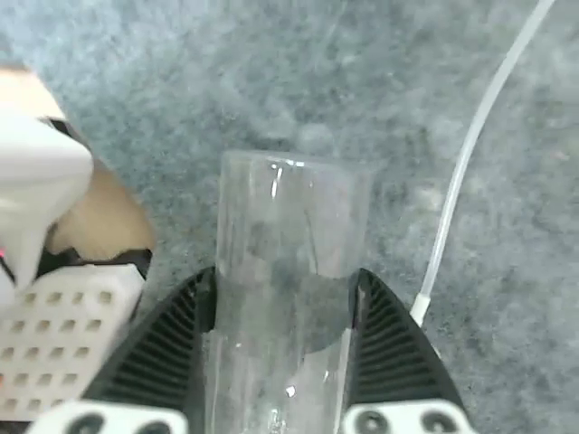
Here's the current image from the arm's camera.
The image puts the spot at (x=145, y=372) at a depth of 8.8 centimetres.
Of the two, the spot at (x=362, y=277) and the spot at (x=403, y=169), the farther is the spot at (x=403, y=169).
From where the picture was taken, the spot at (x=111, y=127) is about 15.8 centimetres away.
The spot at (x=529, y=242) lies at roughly 14.8 centimetres from the camera.
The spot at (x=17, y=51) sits 15.7 centimetres from the camera.
